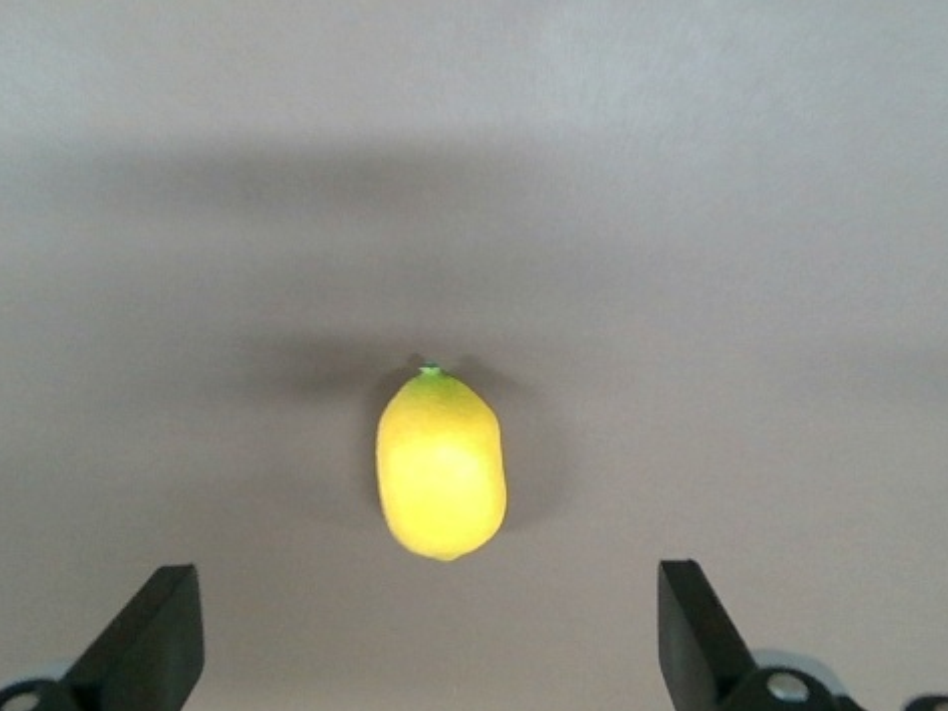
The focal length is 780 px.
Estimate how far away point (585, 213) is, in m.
0.378
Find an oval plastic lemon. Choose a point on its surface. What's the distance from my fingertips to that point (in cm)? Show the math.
Where the fingertips would meet: pixel (431, 573), depth ≈ 16.4 cm
Oval plastic lemon: pixel (440, 466), depth ≈ 34.2 cm
Forward = object depth - fingertip depth = 34.2 - 16.4 = 17.8 cm
Right of the fingertips ≈ -0.8 cm
Down from the fingertips ≈ 1.8 cm
Distance = sqrt(forward^2 + right^2 + down^2) = sqrt(17.8^2 + (-0.8)^2 + 1.8^2) = 17.9 cm
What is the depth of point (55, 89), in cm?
37.4
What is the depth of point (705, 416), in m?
0.398
